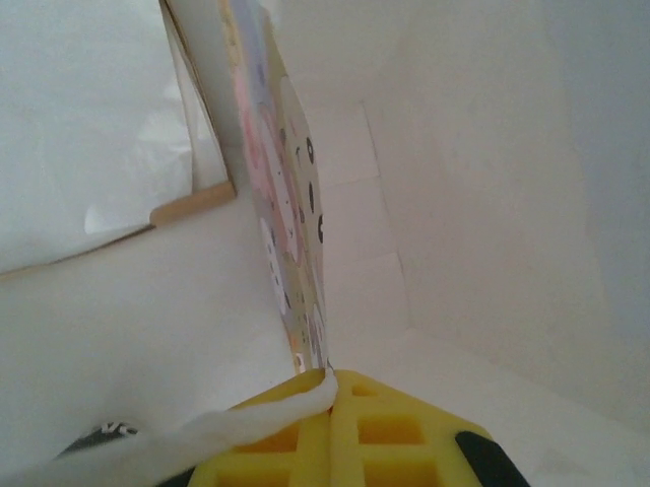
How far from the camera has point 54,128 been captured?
292 millimetres

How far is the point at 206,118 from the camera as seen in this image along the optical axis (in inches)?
12.28

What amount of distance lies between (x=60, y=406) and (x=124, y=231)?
152mm

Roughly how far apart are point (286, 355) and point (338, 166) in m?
0.17

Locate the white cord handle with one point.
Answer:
(204, 431)

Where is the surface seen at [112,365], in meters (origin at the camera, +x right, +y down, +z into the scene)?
(-0.174, 0.100, 0.323)

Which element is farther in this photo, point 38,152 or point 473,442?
point 38,152

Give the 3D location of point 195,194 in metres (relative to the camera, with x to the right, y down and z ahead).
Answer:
(-0.092, -0.034, 0.282)

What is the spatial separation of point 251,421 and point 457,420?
3.5cm

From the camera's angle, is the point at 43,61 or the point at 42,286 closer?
the point at 43,61

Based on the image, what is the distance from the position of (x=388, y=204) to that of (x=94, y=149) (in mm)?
240

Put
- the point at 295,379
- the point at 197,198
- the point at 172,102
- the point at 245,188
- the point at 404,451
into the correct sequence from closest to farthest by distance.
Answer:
the point at 404,451 < the point at 295,379 < the point at 197,198 < the point at 172,102 < the point at 245,188

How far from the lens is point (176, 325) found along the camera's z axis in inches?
13.07

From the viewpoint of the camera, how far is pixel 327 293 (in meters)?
0.35

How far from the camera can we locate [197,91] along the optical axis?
312mm

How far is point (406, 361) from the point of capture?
350mm

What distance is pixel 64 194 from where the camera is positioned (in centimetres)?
29.5

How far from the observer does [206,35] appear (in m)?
0.33
